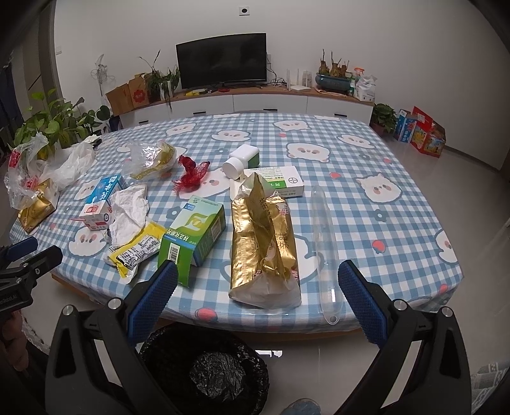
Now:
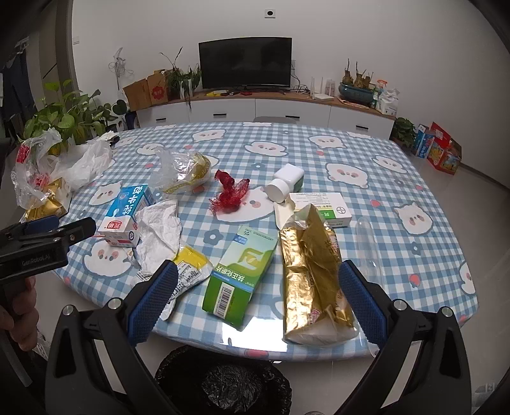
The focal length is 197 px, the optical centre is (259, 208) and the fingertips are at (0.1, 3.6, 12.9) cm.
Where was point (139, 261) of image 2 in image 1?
[111, 237]
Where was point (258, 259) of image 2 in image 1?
[202, 222]
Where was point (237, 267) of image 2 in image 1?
[183, 229]
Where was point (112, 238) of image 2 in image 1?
[91, 221]
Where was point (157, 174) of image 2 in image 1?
[129, 164]
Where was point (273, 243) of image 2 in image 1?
[217, 208]
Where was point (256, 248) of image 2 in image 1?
[202, 213]
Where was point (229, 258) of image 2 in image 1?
[178, 222]
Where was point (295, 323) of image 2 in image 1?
[239, 282]
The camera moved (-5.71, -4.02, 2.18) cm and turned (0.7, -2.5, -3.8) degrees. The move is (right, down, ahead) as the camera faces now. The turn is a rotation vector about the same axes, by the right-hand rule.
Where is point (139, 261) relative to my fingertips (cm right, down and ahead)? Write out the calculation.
Same point in image 1: (111, 237)
Lens distortion: too large to triangulate
Depth by eye ≈ 23.4 cm
Right of the camera ≈ -17.0 cm
Down from the camera ≈ 7.5 cm
Offset = (right, down, depth) − fingertips = (-17.0, 7.5, 23.4) − (0.1, 3.6, 12.9) = (-17.1, 3.9, 10.5) cm
Between the fingers? no
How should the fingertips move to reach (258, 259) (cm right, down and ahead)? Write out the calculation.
Same point in image 1: (202, 222)
Lens distortion: small
With the camera's turn undone = (202, 222) rotated by (-0.7, 2.5, 3.8) degrees = (210, 221)
Disparity in x = 210 − 258 = -48 px
Pixels from centre = 210 − 259 = -49 px
Depth = (focal length × move right − pixels from centre × move ahead) / disparity = (197 × (-5.71) − (-49) × 2.18) / (-48) = (-1124.87 − (-106.82)) / (-48) = -1018.05 / (-48) = 21.2 cm
Right of the camera ≈ -0.2 cm
Down from the camera ≈ 5.7 cm
Offset = (right, down, depth) − fingertips = (-0.2, 5.7, 21.2) − (0.1, 3.6, 12.9) = (-0.3, 2.1, 8.3) cm
Between the fingers? no
